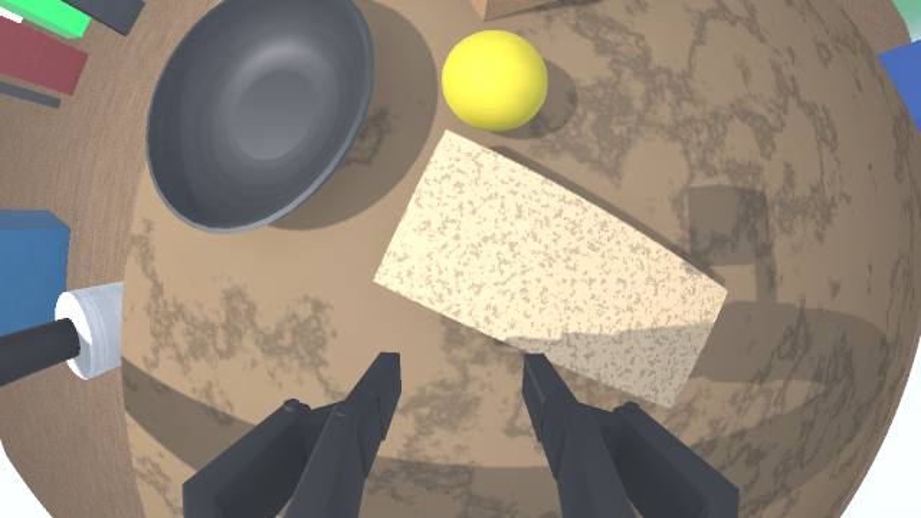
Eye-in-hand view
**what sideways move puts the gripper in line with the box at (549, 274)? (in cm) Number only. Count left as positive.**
-4.0

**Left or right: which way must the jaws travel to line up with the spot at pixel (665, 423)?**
right

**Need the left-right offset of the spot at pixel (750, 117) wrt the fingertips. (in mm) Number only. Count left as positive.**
-240

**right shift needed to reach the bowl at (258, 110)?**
no

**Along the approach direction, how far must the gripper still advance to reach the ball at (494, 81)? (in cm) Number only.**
3.0

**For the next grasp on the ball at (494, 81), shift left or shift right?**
right

